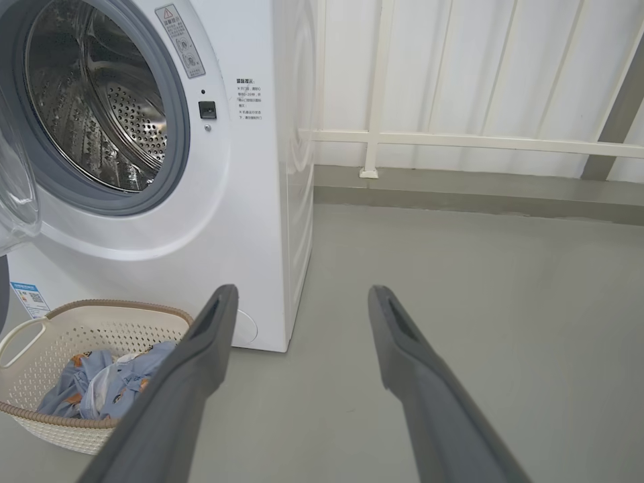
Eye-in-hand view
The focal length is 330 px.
What is the distance between the camera and the basket @ (31, 329)? Around 49.9 centimeters.
distance from camera to the spot at (397, 43)? Estimated at 110.4 centimeters.
Give me the range from the camera to the spot at (543, 189). 122.0 centimeters, roughly.
distance camera the spot at (44, 74) The camera is 51.7 centimeters from the spot at (44, 74).
Checking: how far is the spot at (229, 70) from my camera right now? I'd estimate 37.3 centimeters.
If I'm looking through this camera, how far away is the spot at (185, 86)? 40.2 centimeters from the camera.
